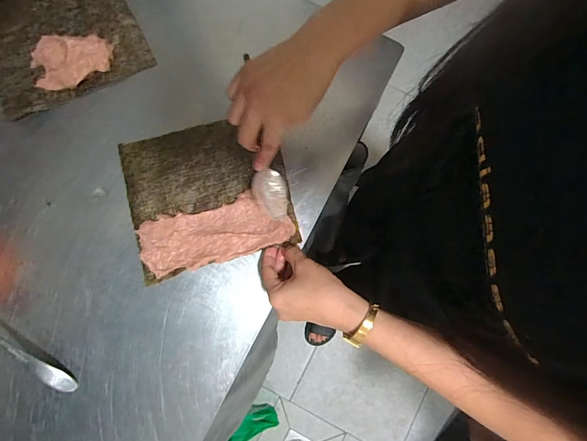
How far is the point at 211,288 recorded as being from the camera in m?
0.432

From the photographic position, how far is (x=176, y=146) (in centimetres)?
46.2

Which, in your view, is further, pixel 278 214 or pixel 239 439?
pixel 239 439

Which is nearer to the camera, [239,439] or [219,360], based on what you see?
[219,360]

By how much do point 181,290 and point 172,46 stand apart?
33.2 cm

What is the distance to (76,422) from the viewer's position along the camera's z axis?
40.9cm

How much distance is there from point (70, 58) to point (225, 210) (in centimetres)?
28.1

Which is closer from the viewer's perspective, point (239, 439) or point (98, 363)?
point (98, 363)

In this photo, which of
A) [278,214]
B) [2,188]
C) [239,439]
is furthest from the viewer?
[239,439]

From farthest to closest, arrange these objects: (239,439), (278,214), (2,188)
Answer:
(239,439)
(2,188)
(278,214)

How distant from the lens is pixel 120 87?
480 millimetres

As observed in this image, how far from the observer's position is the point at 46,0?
49.4cm

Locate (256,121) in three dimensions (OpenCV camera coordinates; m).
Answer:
(-0.034, -0.093, 0.331)

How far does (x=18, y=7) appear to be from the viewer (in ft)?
1.623

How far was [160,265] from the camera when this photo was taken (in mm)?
429

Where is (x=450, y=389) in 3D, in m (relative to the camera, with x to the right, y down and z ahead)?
(0.135, 0.145, 0.298)

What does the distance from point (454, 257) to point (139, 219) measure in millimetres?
562

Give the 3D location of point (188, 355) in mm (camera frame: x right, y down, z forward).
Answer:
(-124, 160, 421)

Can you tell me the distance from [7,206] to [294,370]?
992mm

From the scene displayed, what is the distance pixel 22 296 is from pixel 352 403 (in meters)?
1.056

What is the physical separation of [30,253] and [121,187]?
0.433 feet

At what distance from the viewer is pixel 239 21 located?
49.6 cm

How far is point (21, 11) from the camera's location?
0.493 metres
